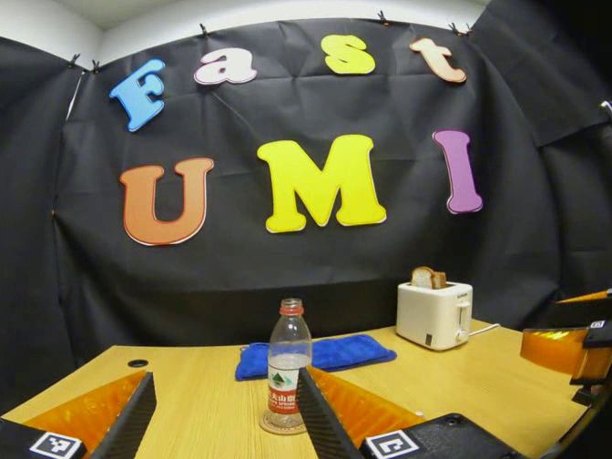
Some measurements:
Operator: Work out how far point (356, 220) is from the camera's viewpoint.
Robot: 776 millimeters
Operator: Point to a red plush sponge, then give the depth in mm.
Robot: The camera can't see the red plush sponge from here.
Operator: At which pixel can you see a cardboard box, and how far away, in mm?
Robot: I don't see the cardboard box anywhere in the frame.
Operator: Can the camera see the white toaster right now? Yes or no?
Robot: Yes
